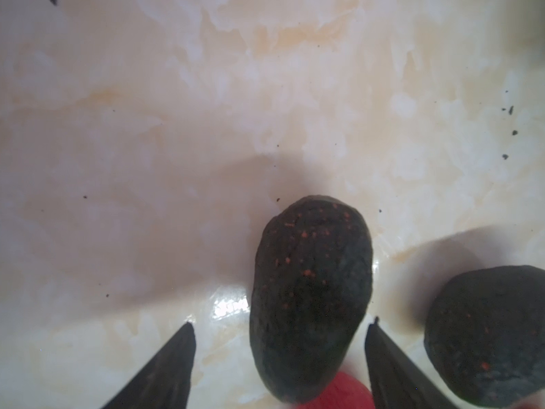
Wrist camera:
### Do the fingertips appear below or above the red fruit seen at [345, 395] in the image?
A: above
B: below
A

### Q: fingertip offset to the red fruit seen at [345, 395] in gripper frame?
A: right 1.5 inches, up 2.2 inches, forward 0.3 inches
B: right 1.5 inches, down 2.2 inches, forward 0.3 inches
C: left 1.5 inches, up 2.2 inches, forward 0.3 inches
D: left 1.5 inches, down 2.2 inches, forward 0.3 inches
B

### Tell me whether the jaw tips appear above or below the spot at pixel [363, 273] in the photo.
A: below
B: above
A

